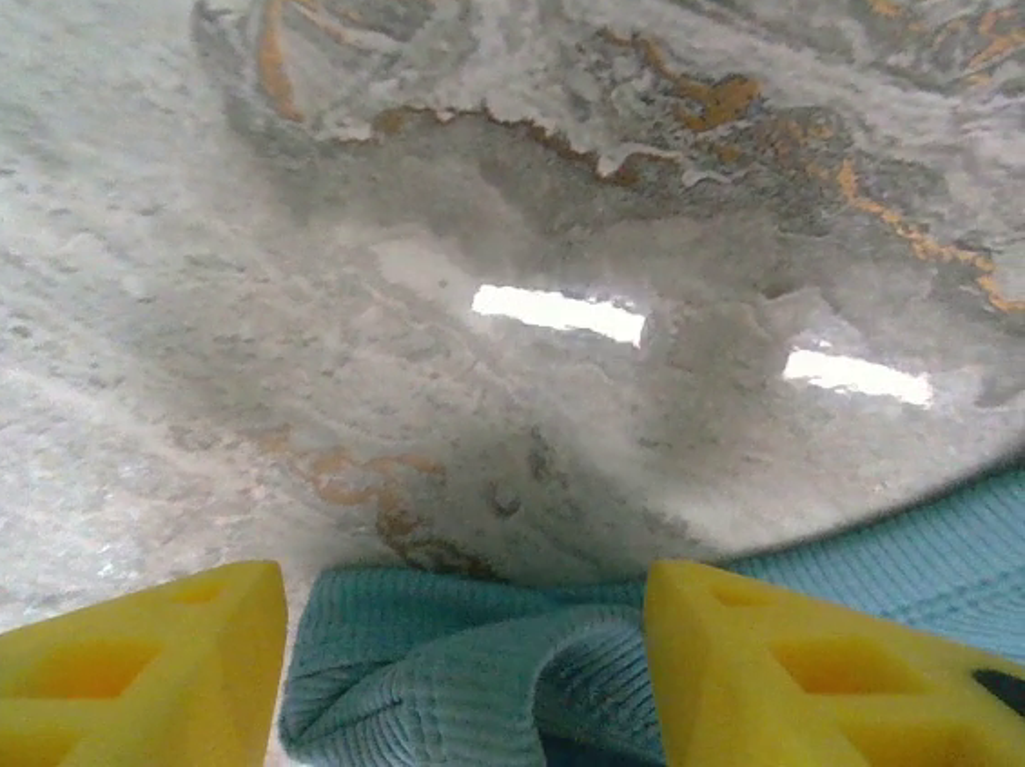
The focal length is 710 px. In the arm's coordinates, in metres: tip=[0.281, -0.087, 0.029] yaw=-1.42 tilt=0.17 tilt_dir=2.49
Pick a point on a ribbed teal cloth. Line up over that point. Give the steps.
Ribbed teal cloth: at (418, 668)
Going straight down, the gripper lands at: (476, 507)
Gap right in the image ≈ -0.006 m
Gap up in the image ≈ -0.011 m
Image right, in the arm's axes = (cos(yaw), sin(yaw)) = (cos(-1.42), sin(-1.42)) = (0.150, -0.989)
Image up, in the arm's axes = (-sin(yaw), cos(yaw)) = (0.989, 0.150)
Move = gap right × image right + gap up × image up = -0.006 × (0.150, -0.989) + (-0.011) × (0.989, 0.150) = (-0.012, 0.004) m
Goal = tip + move = (0.281, -0.087) + (-0.012, 0.004) = (0.269, -0.083) m
Length of the move = √((-0.012)² + 0.004²) = 0.013 m
Already lined up (within 0.02 m)? 0.013 < 0.02, so yes
